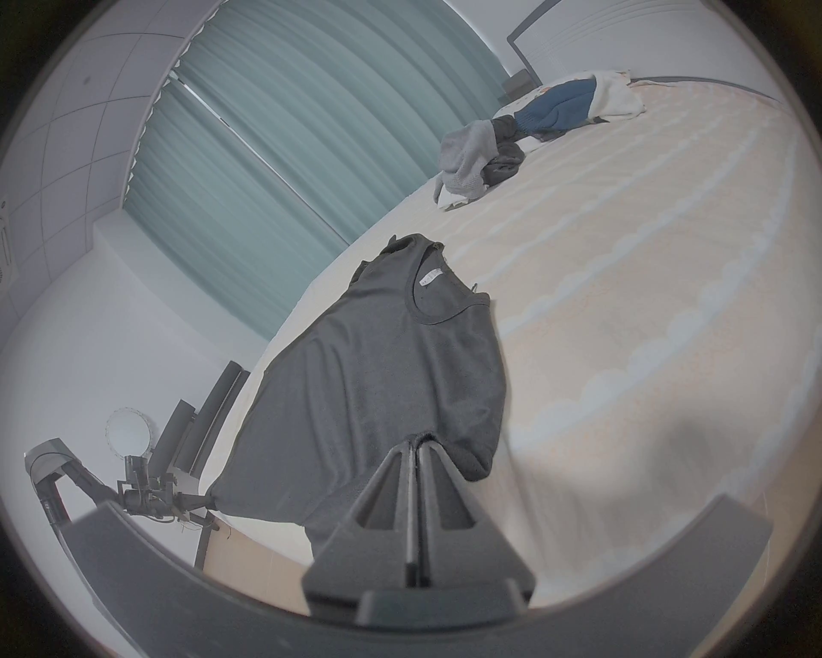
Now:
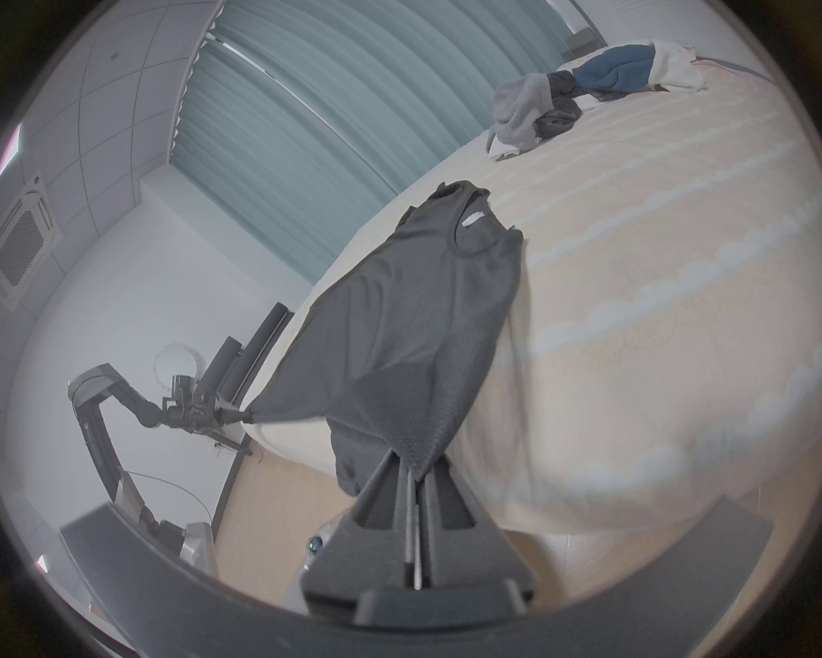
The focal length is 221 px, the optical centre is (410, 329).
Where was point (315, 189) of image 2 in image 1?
[265, 242]
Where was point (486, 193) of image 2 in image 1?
[440, 247]
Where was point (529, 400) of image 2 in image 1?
[533, 499]
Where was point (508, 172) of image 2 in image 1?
[460, 223]
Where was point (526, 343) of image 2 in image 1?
[518, 431]
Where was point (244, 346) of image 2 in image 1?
[198, 410]
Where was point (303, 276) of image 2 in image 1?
[256, 332]
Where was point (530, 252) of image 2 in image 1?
[500, 317]
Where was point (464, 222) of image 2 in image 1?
[421, 281]
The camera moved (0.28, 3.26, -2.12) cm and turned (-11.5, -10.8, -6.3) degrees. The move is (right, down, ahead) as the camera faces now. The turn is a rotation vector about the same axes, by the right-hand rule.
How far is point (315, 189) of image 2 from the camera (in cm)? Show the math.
Match in image 1: (265, 242)
Lens distortion: too large to triangulate
Depth by eye ≈ 164.2 cm
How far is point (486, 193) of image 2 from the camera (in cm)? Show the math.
Match in image 1: (440, 247)
Lens distortion: too large to triangulate
Depth by eye ≈ 30.1 cm
